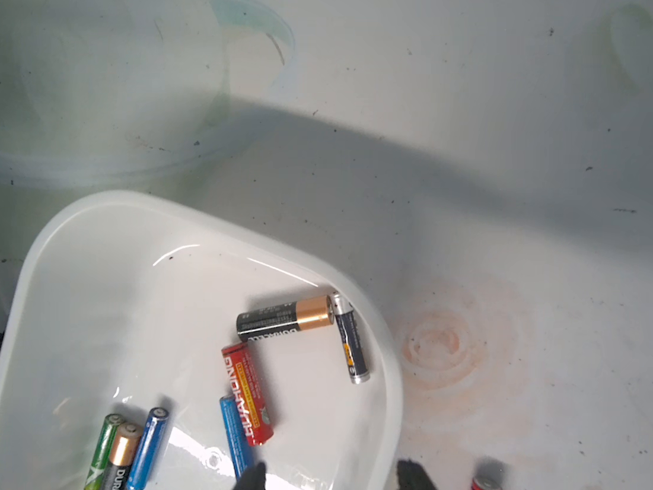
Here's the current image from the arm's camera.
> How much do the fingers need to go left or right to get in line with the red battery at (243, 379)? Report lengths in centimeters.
Should be 3.9 centimetres to the left.
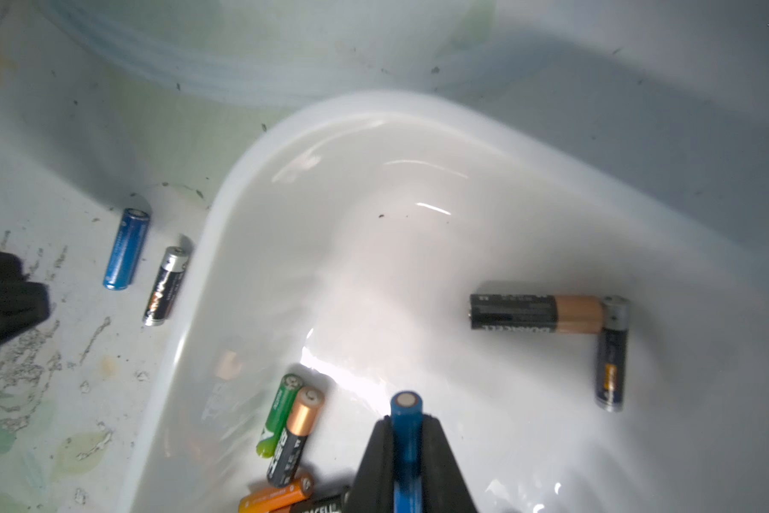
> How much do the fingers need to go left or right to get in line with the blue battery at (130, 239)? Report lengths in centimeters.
Should be 14.2 centimetres to the left.
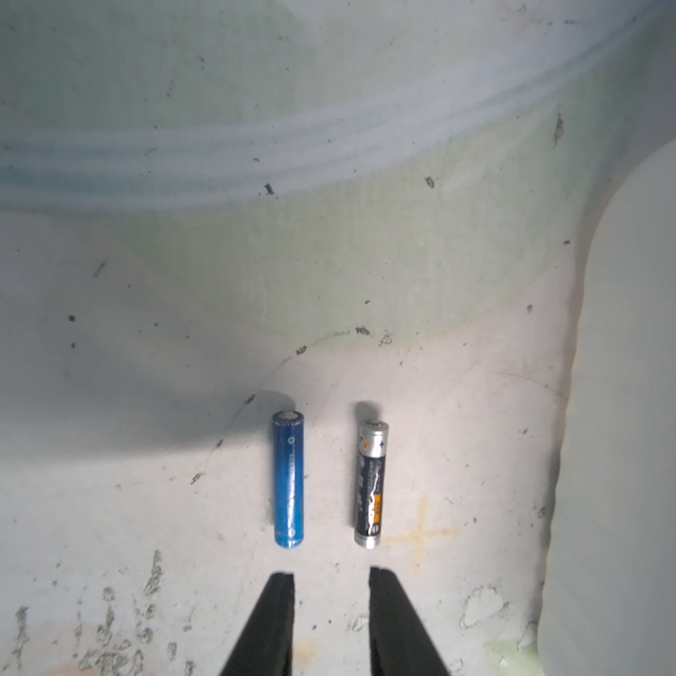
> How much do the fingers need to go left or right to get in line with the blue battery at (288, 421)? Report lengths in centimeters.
Should be 1.4 centimetres to the left.
